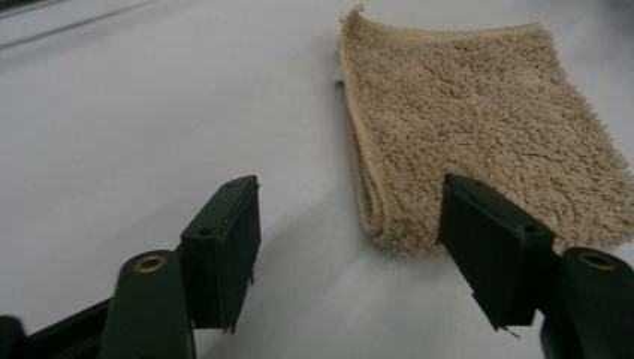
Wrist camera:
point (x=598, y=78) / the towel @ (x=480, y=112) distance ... 13.6cm.
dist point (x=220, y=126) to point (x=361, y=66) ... 7.3cm.
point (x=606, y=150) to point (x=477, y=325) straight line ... 10.7cm.
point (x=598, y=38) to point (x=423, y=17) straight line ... 14.6cm.
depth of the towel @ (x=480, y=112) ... 15.7cm.
